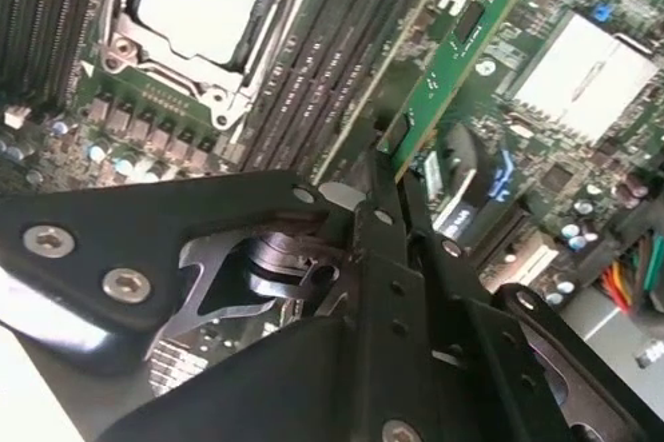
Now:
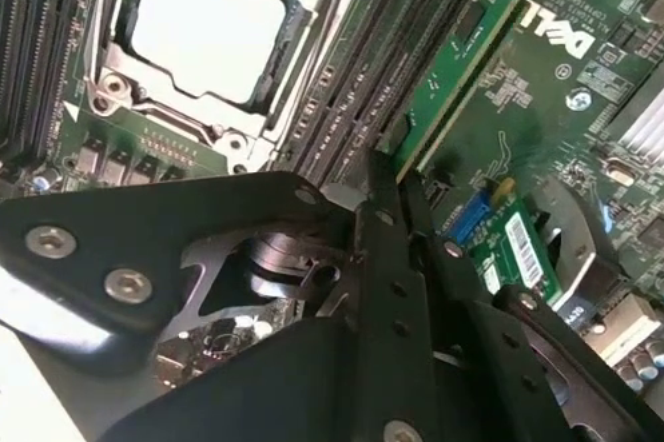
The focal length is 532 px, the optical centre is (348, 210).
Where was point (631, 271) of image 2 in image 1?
[535, 210]
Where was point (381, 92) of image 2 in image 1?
[333, 58]
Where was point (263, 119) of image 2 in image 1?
[241, 77]
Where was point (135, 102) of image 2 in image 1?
[139, 61]
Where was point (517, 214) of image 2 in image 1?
[434, 152]
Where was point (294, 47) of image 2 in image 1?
[265, 20]
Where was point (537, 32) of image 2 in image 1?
[451, 13]
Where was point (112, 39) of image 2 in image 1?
[123, 10]
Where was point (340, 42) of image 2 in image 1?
[301, 17]
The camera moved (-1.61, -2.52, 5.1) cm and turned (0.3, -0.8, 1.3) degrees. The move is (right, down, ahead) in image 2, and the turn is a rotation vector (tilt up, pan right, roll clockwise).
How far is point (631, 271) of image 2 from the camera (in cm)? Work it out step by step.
Match in image 1: (535, 210)
Lens distortion: small
Without the rotation = (535, 210) rotated by (-0.3, 0.8, -1.3) degrees = (543, 208)
Shift in x = 543 - 631 = -88 px
Pixels from centre = 543 - 348 = 195 px
Depth = (focal length * move right - pixels from centre * move ahead) / shift = (532 * (-1.61) - 195 * 5.1) / (-88) = (-856.52 - 994.5) / (-88) = -1851.02 / (-88) = 21.0 cm
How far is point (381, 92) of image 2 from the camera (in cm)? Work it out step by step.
Match in image 1: (333, 58)
Lens distortion: small
Without the rotation = (333, 58) rotated by (-0.3, 0.8, -1.3) degrees = (337, 61)
Shift in x = 337 - 381 = -44 px
Pixels from centre = 337 - 348 = -11 px
Depth = (focal length * move right - pixels from centre * move ahead) / shift = (532 * (-1.61) - (-11) * 5.1) / (-44) = (-856.52 - (-56.1)) / (-44) = -800.42 / (-44) = 18.2 cm
